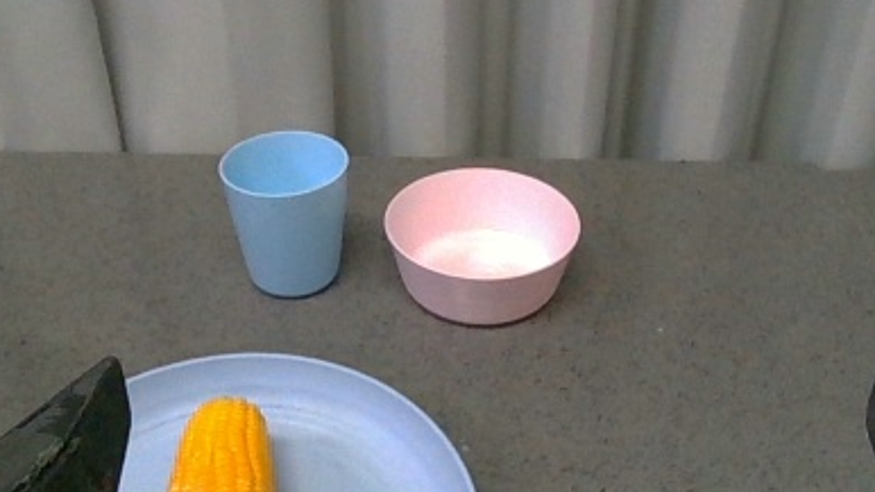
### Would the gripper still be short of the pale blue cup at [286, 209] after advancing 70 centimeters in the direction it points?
No.

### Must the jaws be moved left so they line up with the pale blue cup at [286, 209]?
Yes.

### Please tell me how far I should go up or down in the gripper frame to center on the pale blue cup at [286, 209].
20.5 centimeters down.

